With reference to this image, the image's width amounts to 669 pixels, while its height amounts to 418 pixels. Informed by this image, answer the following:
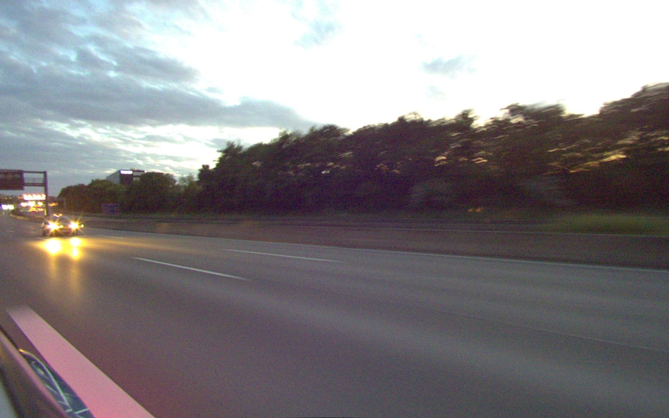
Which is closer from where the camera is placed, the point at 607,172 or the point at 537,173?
the point at 607,172

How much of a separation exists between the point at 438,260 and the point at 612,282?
4469mm

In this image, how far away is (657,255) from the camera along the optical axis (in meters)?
9.16

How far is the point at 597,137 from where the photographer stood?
32226 millimetres

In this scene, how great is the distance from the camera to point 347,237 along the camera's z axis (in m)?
15.9

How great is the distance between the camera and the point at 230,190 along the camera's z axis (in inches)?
2793

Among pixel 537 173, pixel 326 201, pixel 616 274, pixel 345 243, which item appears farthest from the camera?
pixel 326 201

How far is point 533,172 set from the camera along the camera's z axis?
114ft

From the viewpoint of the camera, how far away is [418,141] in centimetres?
4312

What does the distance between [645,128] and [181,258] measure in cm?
3825

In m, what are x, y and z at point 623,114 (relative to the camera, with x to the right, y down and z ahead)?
(26.94, -8.32, 31.88)

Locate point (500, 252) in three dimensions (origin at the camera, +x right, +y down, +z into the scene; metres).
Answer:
(5.68, 1.44, 11.54)

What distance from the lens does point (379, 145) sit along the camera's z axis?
45.2m

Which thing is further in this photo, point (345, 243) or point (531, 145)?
point (531, 145)

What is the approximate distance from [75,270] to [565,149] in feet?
131

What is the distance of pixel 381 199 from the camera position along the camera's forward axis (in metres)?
44.0

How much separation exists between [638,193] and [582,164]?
194 inches

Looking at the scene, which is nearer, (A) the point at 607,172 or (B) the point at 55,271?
(B) the point at 55,271

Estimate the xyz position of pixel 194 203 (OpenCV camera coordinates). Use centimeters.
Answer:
(-3046, -96, 7870)

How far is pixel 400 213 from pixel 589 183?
722 inches

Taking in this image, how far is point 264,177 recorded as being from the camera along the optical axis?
7132 centimetres

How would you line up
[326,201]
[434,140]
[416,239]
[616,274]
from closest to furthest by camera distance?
[616,274], [416,239], [434,140], [326,201]

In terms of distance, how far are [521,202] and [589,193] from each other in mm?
5349
